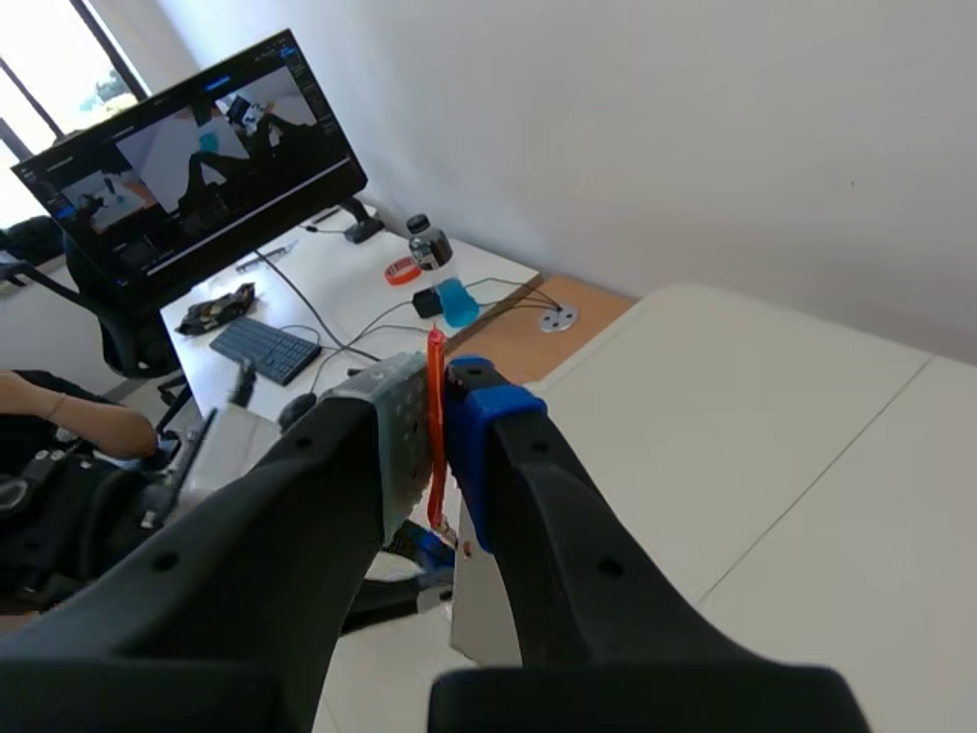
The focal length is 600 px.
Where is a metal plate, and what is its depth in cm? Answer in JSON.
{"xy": [554, 321], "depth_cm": 108.4}
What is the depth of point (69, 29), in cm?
274.0
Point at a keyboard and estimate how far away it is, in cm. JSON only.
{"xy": [280, 355], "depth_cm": 130.8}
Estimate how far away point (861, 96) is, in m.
0.549
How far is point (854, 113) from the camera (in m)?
0.562
